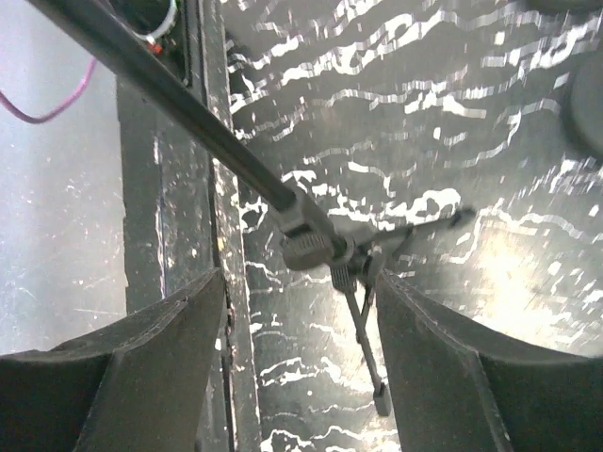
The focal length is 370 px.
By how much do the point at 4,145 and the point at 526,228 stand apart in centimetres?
68.2

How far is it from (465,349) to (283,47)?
376 millimetres

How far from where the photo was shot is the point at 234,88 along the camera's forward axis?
0.396 meters

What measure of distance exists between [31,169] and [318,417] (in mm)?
504

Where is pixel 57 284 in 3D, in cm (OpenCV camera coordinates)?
(-31.0, 7.0, 46.3)

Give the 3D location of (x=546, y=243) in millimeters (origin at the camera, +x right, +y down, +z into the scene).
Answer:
(181, 10, 271)

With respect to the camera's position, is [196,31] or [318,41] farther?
[196,31]

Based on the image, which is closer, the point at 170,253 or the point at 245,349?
the point at 245,349

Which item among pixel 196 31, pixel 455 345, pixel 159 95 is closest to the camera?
pixel 455 345

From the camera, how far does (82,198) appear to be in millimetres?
465

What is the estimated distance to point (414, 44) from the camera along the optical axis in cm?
32.7

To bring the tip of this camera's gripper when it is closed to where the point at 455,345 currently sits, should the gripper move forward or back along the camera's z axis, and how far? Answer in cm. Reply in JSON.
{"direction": "back", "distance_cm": 7.4}

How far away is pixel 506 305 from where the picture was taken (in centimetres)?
27.5

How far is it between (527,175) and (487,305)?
10.4 cm

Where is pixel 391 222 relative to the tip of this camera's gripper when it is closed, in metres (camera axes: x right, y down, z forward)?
(0.078, -0.026, 0.166)

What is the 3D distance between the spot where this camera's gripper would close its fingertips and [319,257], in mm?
14

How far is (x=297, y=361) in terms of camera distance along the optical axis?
332 millimetres

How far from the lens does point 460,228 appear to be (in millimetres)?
294

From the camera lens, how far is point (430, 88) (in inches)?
12.47

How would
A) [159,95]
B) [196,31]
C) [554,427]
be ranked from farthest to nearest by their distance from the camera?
1. [196,31]
2. [159,95]
3. [554,427]

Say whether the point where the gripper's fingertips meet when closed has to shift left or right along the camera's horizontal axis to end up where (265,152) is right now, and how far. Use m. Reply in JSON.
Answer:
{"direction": "left", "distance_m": 0.035}

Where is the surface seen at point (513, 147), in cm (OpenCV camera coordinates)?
(16.6, -6.5, 28.7)

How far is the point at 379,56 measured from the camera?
338 mm

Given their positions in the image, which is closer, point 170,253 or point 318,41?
point 318,41

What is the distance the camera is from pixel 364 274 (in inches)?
8.47

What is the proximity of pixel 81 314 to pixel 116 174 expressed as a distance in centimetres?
17.3

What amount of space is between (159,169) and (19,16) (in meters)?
0.411
